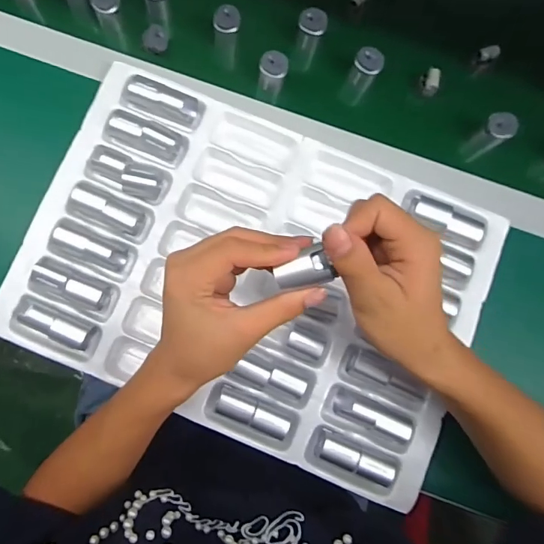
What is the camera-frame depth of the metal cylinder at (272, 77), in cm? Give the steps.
Opposite edges: (279, 51), (261, 99)
True size across the view ≈ 5.9 cm
Size in the image = sqrt((279 - 261)^2 + (99 - 51)^2) = 51 px
Focal length ≈ 430 px
Depth = focal length * true size / size in the image = 430 * 5.9 / 51 = 49.7 cm
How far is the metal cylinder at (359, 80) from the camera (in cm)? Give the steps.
Opposite edges: (375, 47), (350, 106)
True size across the view ≈ 7.4 cm
Size in the image = sqrt((375 - 350)^2 + (106 - 47)^2) = 64 px
Depth = focal length * true size / size in the image = 430 * 7.4 / 64 = 49.7 cm
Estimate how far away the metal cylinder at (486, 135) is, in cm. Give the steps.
Opposite edges: (458, 152), (516, 117)
True size across the view ≈ 7.7 cm
Size in the image = sqrt((516 - 458)^2 + (152 - 117)^2) = 68 px
Depth = focal length * true size / size in the image = 430 * 7.7 / 68 = 48.7 cm
